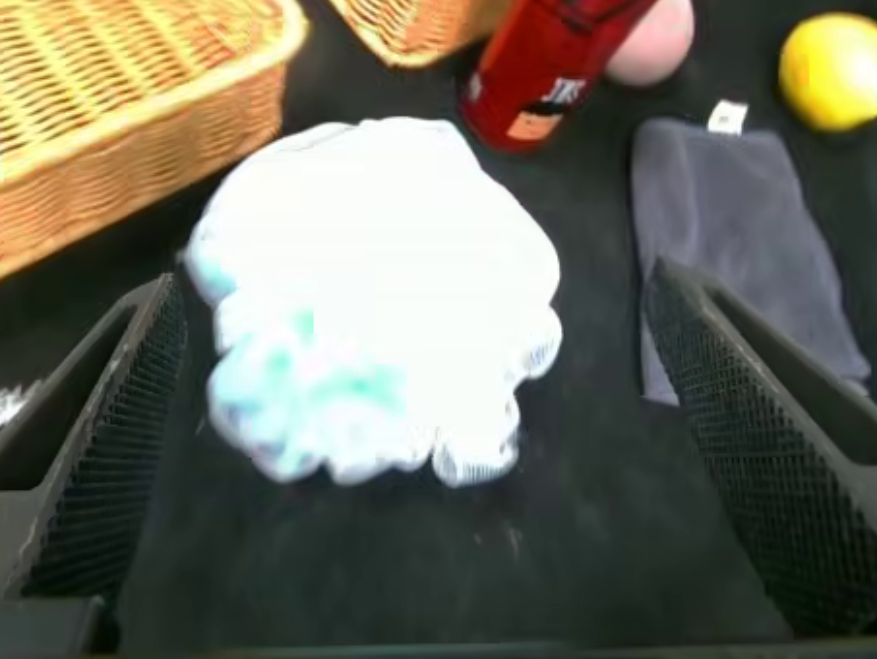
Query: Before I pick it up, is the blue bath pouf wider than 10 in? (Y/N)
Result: N
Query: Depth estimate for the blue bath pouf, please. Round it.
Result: 8 in
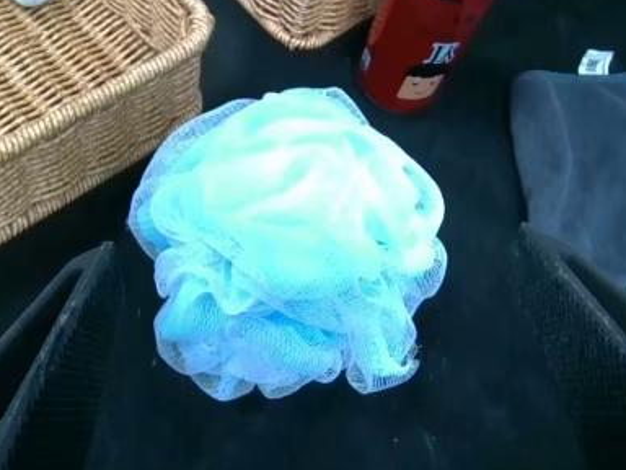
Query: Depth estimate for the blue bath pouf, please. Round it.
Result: 8 in
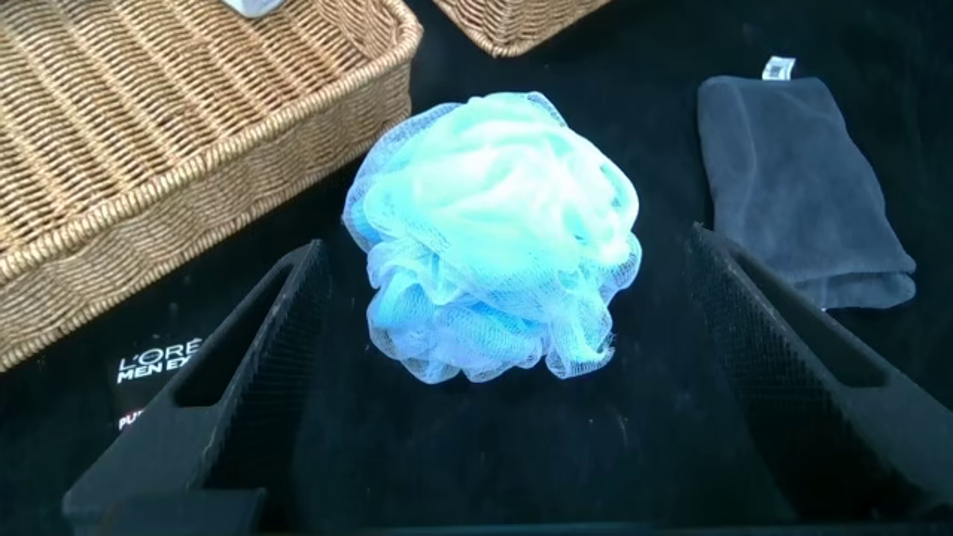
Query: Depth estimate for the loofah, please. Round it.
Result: 8 in
